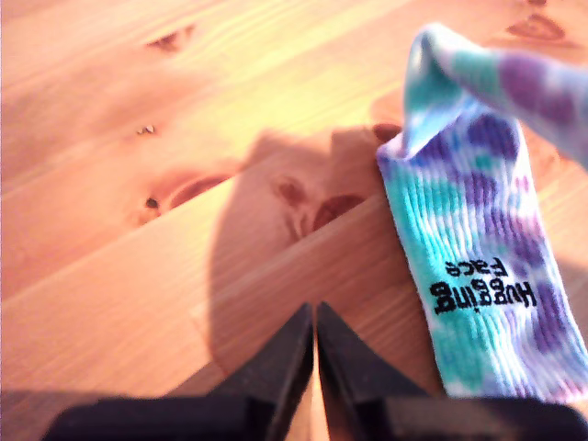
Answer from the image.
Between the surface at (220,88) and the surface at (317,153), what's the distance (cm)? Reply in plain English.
Just about 6.6 centimeters.
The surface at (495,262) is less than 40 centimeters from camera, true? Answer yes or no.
Yes.
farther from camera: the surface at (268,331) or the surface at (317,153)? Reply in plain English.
The surface at (317,153) is further away.
